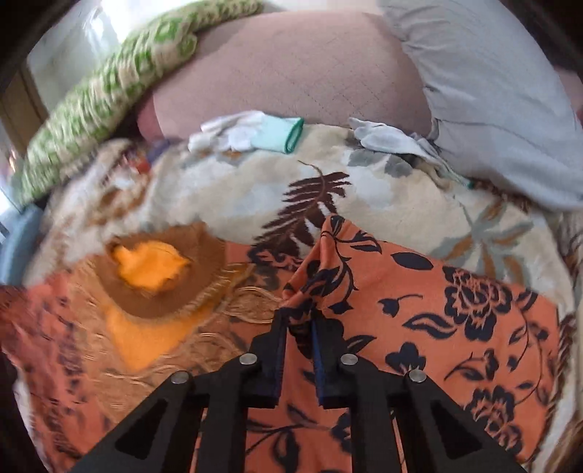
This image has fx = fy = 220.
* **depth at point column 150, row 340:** 16.0 centimeters
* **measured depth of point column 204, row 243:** 19.7 centimeters
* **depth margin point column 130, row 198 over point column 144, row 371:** 12.0 centimeters
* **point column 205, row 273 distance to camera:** 18.4 centimeters
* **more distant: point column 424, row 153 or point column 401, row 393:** point column 424, row 153
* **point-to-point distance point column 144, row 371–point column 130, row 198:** 25.4 centimeters
